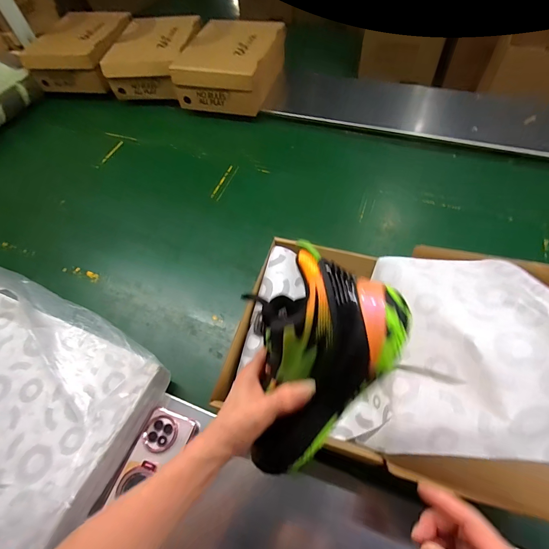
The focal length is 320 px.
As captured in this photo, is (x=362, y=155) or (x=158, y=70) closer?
(x=362, y=155)

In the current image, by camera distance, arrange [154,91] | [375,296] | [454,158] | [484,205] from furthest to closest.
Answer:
[154,91] → [454,158] → [484,205] → [375,296]

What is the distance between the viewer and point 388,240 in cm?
71.4

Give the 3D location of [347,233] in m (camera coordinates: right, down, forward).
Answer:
(0.164, -0.091, 0.724)

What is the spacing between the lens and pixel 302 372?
0.290 metres

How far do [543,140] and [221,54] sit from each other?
2.907ft

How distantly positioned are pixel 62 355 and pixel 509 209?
95.1cm

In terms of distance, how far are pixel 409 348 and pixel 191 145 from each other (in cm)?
82.2

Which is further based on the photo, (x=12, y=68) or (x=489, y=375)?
(x=12, y=68)

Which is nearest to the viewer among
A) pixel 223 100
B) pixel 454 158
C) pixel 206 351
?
pixel 206 351

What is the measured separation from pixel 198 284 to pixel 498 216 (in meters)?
0.684

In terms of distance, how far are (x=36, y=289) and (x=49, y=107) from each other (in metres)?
0.699

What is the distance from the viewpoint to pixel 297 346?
0.283 m

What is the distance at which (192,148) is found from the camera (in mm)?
940

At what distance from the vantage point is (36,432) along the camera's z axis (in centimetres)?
46.9

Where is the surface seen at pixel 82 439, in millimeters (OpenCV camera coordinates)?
(-272, 233, 456)

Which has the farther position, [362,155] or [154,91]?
[154,91]

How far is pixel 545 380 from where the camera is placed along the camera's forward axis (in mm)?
337

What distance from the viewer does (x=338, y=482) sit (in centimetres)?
61.1

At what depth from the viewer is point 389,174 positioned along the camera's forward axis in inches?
31.87

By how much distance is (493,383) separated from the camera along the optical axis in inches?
14.05

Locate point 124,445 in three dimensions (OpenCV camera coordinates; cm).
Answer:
(-22.1, 25.1, 47.5)

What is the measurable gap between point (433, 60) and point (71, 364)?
7.968 ft
